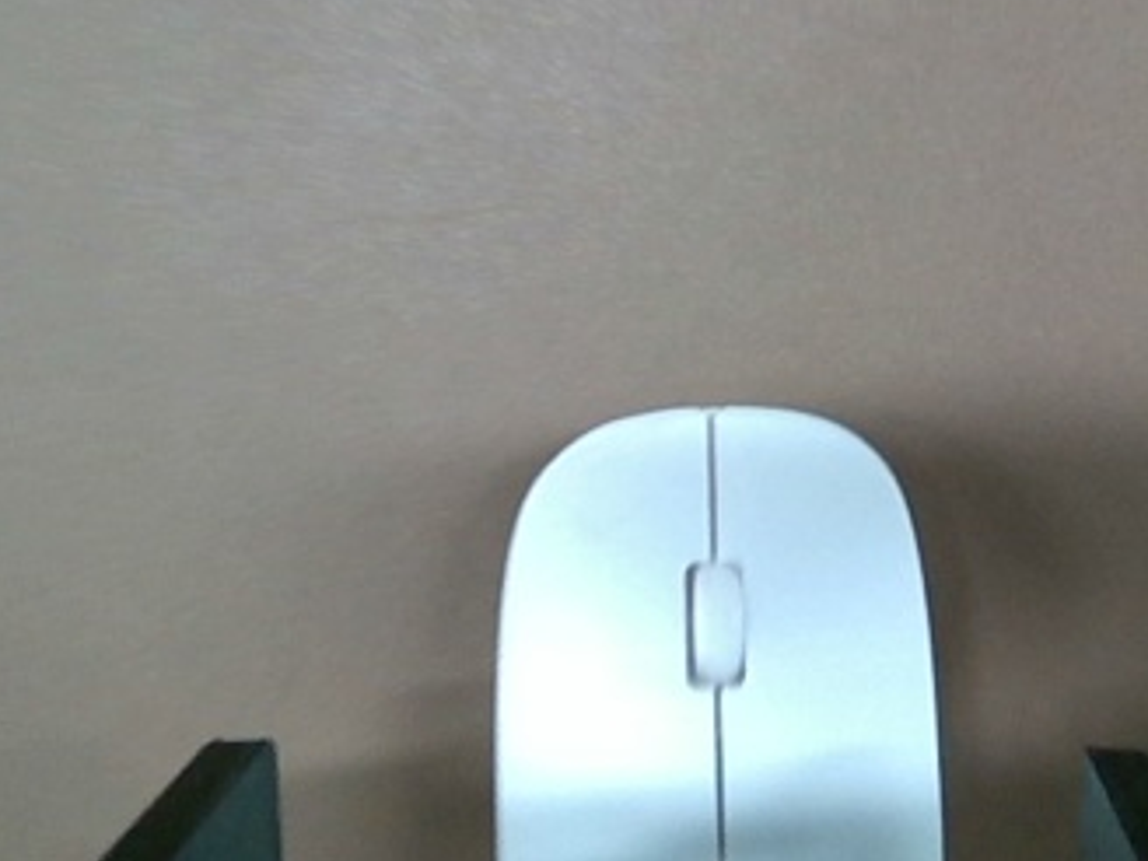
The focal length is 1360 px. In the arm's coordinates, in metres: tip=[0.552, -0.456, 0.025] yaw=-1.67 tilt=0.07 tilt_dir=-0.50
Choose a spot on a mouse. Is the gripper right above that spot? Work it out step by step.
Mouse: at (722, 757)
Going straight down, the gripper lands at: (683, 763)
Offset right in the picture ≈ 0.005 m
Offset up in the picture ≈ 0.000 m
Picture right, in the arm's axes = (cos(yaw), sin(yaw)) = (cos(-1.67), sin(-1.67)) = (-0.099, -0.995)
Picture up, in the arm's axes = (-sin(yaw), cos(yaw)) = (0.995, -0.099)
Move = offset right × picture right + offset up × picture up = 0.005 × (-0.099, -0.995) + 0.000 × (0.995, -0.099) = (0.000, -0.005) m
New position = tip + move = (0.552, -0.456) + (0.000, -0.005) = (0.552, -0.461) m
Length of the move = √(0.000² + (-0.005)²) = 0.005 m
Lined up (within 0.02 m)? 0.005 < 0.02, so yes
